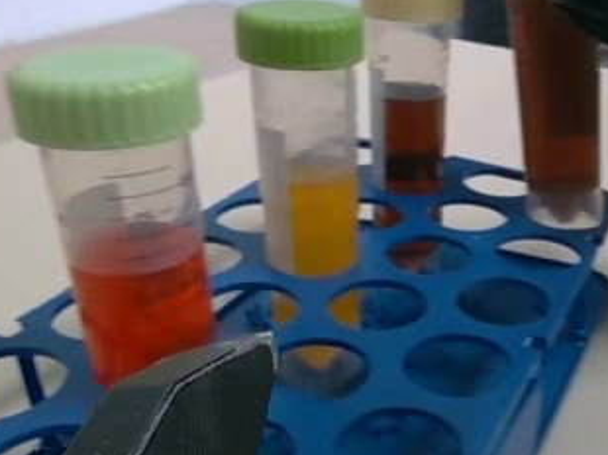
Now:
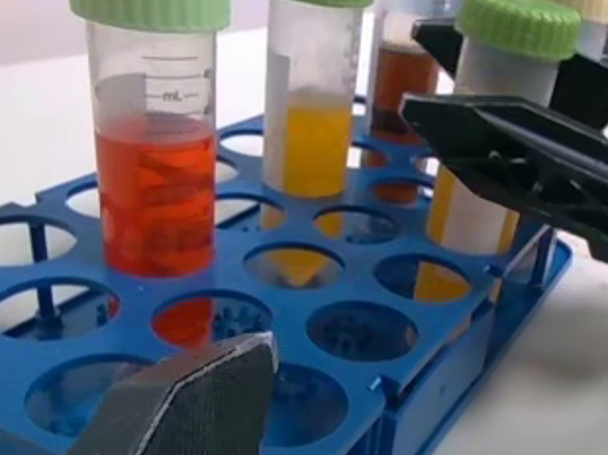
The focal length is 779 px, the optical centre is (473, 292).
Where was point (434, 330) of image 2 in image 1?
[479, 434]
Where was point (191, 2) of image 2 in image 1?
[149, 109]
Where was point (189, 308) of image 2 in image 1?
hidden
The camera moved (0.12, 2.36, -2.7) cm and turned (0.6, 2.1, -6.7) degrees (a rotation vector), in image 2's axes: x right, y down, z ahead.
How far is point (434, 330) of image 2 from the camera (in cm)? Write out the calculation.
Same point in image 1: (479, 434)
Lens distortion: small
Without the rotation = (479, 434) rotated by (-0.6, -2.1, 6.7) degrees = (433, 441)
Shift in y = 441 − 330 = 111 px
Pixels from centre = 441 − 292 = 149 px
Depth = (focal length × move down − pixels from centre × move ahead) ÷ shift = (779 × 2.36 − 149 × (-2.7)) ÷ 111 = (1838.44 − (-402.3)) ÷ 111 = 2240.74 ÷ 111 = 20.2 cm
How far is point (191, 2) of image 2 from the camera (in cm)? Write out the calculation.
Same point in image 1: (149, 109)
Lens distortion: small
Without the rotation = (149, 109) rotated by (-0.6, -2.1, 6.7) degrees = (140, 76)
Shift in y = 76 − 2 = 74 px
Pixels from centre = 76 − 292 = -216 px
Depth = (focal length × move down − pixels from centre × move ahead) ÷ shift = (779 × 2.36 − (-216) × (-2.7)) ÷ 74 = (1838.44 − 583.2) ÷ 74 = 1255.24 ÷ 74 = 17.0 cm
